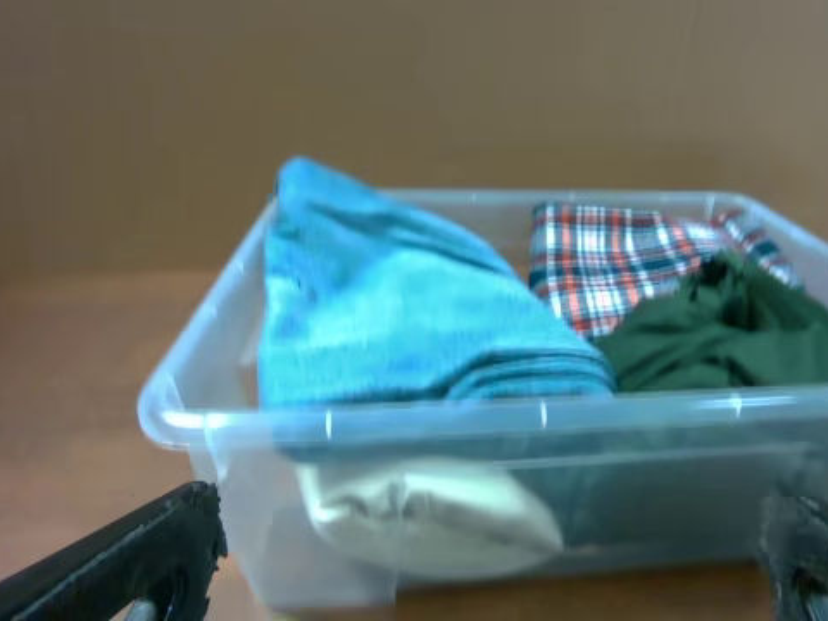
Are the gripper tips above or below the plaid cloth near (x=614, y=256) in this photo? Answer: The gripper tips appear below the plaid cloth near (x=614, y=256) in the photo.
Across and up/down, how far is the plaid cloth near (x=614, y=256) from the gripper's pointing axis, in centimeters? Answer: Aligning the claw with the plaid cloth near (x=614, y=256) in the tool frame takes 8.7 centimeters right and 7.3 centimeters down.
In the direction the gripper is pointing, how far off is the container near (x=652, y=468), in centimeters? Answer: 11.8 centimeters ahead.
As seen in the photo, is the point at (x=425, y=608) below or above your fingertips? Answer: The point at (x=425, y=608) appears below the fingertips in the photo.
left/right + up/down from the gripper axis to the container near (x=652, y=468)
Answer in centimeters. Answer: The sideways and vertical offset from the gripper's axis to the container near (x=652, y=468) is 6.9 centimeters right and 9.6 centimeters down.
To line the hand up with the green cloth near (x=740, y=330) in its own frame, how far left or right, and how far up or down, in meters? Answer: Move the gripper 0.131 meters right and 0.068 meters down.
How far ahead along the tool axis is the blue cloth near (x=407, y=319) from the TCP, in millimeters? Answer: I'd say 197 millimeters.
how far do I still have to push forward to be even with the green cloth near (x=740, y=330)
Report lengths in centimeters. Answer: About 19.4 centimeters.
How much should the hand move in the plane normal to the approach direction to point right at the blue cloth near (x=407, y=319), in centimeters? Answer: In the tool frame, pointing the fingers straight at the blue cloth near (x=407, y=319) calls for a shift of 4.7 centimeters left and 6.4 centimeters down.
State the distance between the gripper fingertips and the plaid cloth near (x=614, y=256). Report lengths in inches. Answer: Around 13.3 inches to the plaid cloth near (x=614, y=256).
